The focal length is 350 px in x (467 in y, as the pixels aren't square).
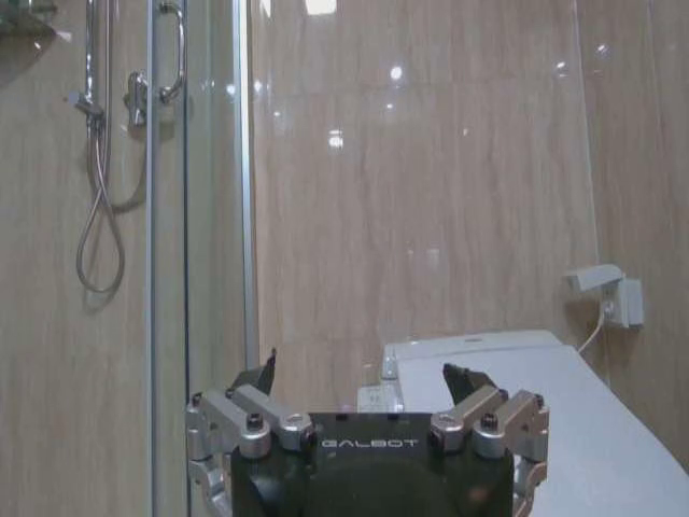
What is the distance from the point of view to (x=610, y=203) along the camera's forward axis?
0.971m

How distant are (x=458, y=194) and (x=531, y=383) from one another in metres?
0.493

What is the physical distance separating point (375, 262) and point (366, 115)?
0.332 m

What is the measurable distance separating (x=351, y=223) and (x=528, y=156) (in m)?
0.547

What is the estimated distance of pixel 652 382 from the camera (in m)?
0.859

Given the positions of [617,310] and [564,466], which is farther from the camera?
[617,310]

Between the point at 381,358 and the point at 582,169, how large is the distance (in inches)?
28.75

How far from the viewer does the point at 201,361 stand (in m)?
0.644

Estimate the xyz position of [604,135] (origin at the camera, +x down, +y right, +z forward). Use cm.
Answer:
(-27.3, 72.7, 98.0)

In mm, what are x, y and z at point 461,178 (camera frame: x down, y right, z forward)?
(-189, 333, 1029)

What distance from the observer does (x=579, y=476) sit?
47.1cm

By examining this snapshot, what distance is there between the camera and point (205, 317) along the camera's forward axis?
66.7cm

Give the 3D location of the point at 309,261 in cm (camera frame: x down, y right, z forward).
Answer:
(-0.5, -11.3, 101.1)

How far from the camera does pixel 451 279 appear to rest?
1.005 metres

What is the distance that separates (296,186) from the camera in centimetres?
102.9

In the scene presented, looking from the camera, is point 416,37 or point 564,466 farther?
point 416,37

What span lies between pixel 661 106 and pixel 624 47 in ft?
0.574

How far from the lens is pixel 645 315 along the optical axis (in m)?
0.868

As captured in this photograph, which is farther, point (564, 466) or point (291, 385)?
point (291, 385)

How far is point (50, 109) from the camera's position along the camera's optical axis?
3.316 feet

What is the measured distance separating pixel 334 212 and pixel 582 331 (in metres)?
0.758
